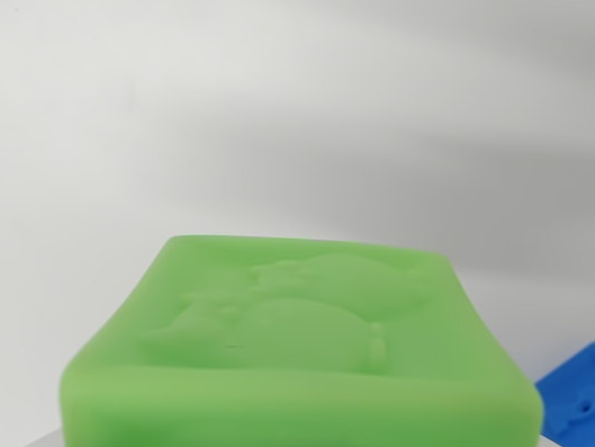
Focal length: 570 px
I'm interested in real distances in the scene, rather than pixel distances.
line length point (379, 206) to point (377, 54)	6.3 centimeters
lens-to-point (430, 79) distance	23.5 centimeters
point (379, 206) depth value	24.9 centimeters
